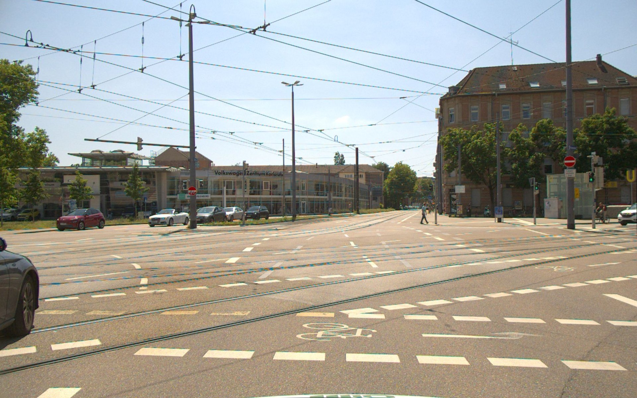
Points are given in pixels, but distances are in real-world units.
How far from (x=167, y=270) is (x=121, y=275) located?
1.06 m

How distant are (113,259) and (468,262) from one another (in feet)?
31.8

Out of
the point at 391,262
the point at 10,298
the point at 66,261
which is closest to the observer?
the point at 10,298

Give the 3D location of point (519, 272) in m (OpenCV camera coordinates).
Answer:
(4.05, 1.52, 11.08)

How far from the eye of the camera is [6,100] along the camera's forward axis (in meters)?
59.5

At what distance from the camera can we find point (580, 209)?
5142 centimetres

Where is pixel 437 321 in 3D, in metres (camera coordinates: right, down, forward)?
(1.43, 1.51, 6.73)

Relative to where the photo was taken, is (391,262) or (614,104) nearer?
(391,262)

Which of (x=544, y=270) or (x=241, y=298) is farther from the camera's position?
(x=544, y=270)

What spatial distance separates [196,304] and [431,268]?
5925 millimetres

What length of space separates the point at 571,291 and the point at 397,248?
921 cm

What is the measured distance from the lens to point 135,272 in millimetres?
11897

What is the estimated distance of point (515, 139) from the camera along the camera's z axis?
214 feet

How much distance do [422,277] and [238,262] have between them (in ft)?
17.6

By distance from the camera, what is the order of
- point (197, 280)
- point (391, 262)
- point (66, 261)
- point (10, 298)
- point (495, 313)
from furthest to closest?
point (66, 261) → point (391, 262) → point (197, 280) → point (495, 313) → point (10, 298)

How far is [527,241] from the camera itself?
66.4 ft

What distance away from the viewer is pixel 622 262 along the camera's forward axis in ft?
43.3

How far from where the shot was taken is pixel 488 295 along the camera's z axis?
865 cm

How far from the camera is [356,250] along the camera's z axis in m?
17.0

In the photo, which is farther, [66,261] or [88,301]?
[66,261]

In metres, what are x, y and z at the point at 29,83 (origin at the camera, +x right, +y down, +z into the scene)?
(-32.36, -11.82, 58.86)

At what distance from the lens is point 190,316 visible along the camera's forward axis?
22.6ft

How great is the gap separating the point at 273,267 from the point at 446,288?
4.59 metres
